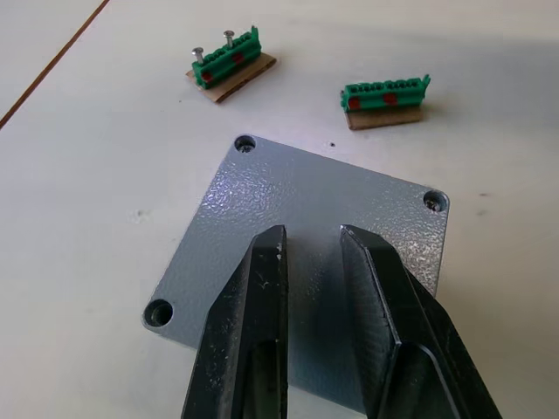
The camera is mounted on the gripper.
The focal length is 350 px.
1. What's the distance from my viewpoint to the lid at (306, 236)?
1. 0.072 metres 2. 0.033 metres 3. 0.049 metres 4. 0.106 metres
4
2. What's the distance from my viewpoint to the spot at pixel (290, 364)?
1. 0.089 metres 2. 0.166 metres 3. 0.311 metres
1
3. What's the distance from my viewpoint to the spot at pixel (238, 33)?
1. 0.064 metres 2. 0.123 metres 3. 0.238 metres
3
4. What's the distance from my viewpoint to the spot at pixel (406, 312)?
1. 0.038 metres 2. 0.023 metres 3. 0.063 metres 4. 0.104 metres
3
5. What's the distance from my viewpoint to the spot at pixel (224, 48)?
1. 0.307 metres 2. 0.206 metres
2
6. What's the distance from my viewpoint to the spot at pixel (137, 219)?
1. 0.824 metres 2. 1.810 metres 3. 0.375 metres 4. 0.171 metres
4
